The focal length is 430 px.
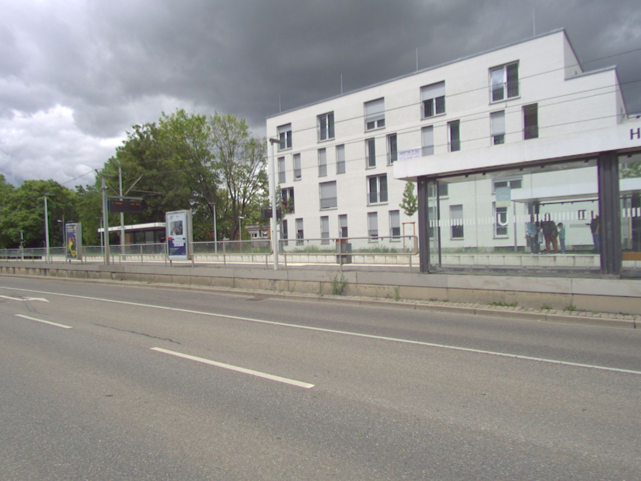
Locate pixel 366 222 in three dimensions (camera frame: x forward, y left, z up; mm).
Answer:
(36626, -3792, 1508)

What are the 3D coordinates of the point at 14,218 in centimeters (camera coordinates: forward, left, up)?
(7239, 5445, 377)

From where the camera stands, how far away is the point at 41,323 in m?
9.49

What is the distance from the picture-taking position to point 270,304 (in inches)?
486

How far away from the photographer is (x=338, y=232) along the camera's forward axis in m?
38.3

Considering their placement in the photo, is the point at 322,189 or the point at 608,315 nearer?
the point at 608,315

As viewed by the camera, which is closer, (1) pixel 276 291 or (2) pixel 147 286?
(1) pixel 276 291

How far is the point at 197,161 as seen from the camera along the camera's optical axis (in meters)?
52.1

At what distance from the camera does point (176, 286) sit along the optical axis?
16140 millimetres

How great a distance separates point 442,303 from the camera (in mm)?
10121

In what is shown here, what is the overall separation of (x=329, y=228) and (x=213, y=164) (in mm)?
18690

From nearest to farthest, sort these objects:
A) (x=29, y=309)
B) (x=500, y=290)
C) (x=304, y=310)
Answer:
1. (x=500, y=290)
2. (x=304, y=310)
3. (x=29, y=309)

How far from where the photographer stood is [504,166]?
9224 mm

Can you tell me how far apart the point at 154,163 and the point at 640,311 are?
42953 millimetres

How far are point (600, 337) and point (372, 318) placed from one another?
4066 millimetres

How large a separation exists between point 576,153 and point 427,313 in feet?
13.6

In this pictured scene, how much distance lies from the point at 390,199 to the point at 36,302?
26.7 metres

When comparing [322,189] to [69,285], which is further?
[322,189]

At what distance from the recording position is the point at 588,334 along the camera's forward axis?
24.8 ft

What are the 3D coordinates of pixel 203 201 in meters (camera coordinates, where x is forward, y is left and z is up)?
(53.02, 14.66, 4.79)

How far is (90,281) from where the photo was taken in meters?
20.3

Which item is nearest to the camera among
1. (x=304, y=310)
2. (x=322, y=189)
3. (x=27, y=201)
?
(x=304, y=310)

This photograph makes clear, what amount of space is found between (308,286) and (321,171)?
2798cm
